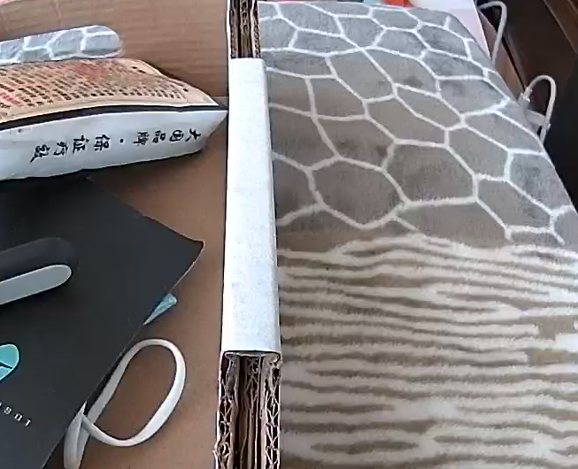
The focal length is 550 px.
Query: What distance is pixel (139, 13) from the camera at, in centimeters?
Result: 20.8 cm or so.
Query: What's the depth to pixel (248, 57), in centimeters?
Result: It's about 14.7 cm away.
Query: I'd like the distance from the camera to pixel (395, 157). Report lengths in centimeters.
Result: I'd say 22.0 cm.
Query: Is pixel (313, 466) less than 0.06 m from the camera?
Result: no
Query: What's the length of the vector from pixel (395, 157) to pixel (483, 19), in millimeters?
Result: Straight line: 580 mm.
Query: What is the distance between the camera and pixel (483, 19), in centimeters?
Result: 68.0 cm, roughly.
